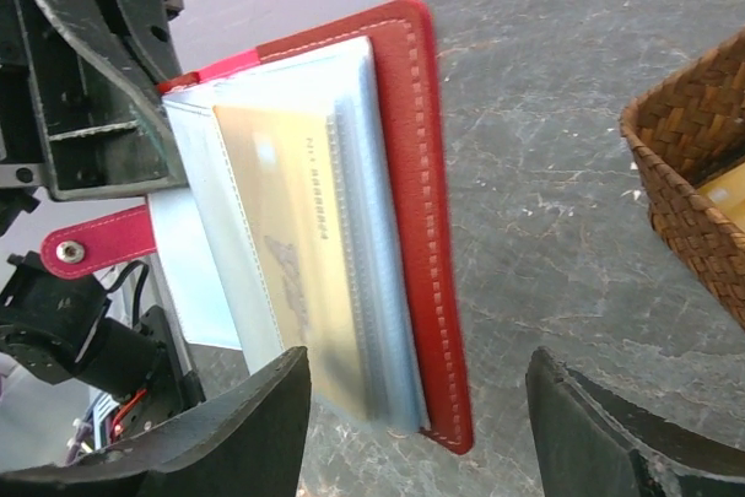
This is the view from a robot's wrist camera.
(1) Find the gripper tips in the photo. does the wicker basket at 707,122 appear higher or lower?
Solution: higher
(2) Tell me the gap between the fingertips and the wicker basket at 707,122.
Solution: roughly 0.227 m
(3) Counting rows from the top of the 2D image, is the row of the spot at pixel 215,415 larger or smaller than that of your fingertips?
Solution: larger
